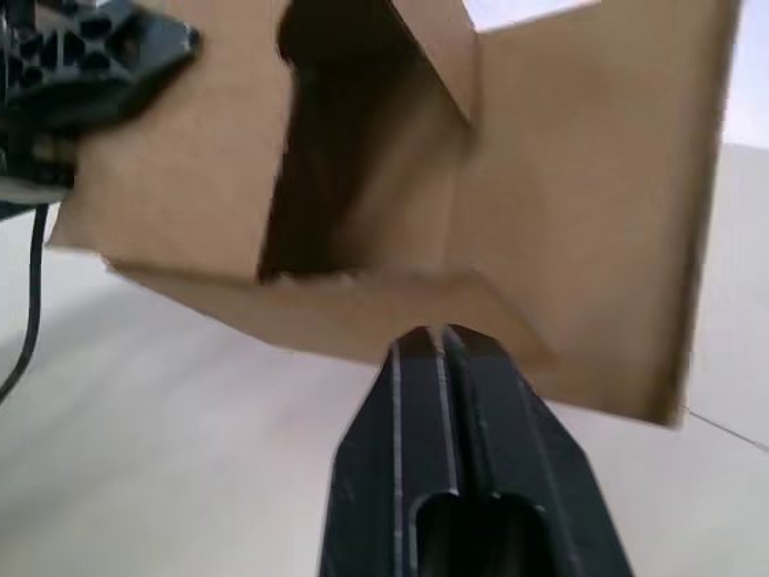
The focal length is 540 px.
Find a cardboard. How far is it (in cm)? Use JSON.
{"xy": [368, 171], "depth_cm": 17.6}
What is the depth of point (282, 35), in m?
0.116
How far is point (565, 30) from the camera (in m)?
0.142
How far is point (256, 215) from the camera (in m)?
0.109
